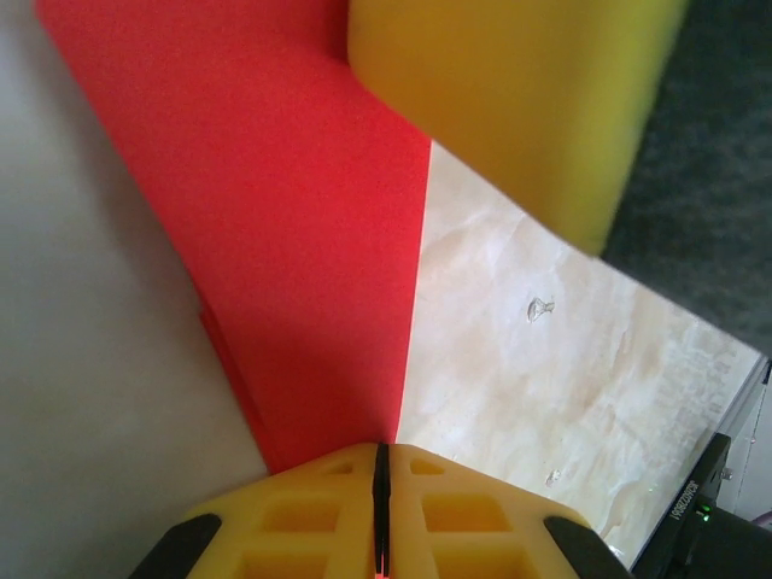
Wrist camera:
### How far up or down in the gripper frame must the TCP shift to be aligned with the sheet @ (x=290, y=241)?
Up by 1.9 inches

### In the left-right direction, how far is the sheet @ (x=290, y=241) from the fingers?
Left by 0.5 inches

